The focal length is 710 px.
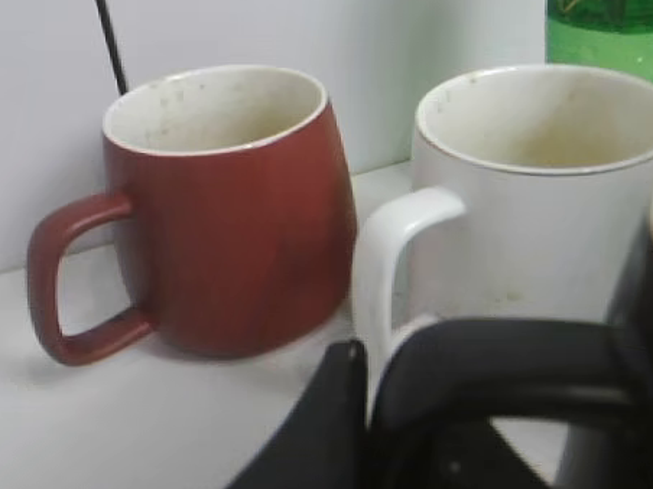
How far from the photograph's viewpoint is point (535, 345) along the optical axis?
0.084 metres

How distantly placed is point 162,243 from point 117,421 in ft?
0.200

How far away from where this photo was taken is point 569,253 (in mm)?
197

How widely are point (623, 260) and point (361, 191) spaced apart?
7.01 inches

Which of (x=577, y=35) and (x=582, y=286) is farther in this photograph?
(x=577, y=35)

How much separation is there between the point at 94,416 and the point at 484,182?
0.494 ft

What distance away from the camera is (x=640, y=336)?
0.080m

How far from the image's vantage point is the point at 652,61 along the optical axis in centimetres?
25.1

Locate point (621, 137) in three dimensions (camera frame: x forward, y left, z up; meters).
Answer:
(0.233, -0.099, 0.036)

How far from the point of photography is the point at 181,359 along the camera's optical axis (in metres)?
0.264

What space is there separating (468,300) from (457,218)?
2.9 centimetres

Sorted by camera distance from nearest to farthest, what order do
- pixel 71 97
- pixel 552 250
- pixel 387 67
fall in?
pixel 552 250 < pixel 71 97 < pixel 387 67

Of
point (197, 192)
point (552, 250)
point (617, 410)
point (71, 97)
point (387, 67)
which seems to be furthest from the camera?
point (387, 67)

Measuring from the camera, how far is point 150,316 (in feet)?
0.841

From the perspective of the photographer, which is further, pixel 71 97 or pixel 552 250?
pixel 71 97

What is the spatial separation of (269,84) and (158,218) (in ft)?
0.254

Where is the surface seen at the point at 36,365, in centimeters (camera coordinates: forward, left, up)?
(27.0, 10.5, -4.4)

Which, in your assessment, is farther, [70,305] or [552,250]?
[70,305]

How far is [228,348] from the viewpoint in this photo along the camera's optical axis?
254mm

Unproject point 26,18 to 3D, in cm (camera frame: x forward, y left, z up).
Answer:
(28.0, 11.6, 8.8)

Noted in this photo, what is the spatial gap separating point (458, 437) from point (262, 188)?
149 millimetres

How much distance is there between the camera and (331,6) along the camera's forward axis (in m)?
0.327

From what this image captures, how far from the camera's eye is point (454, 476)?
79 millimetres
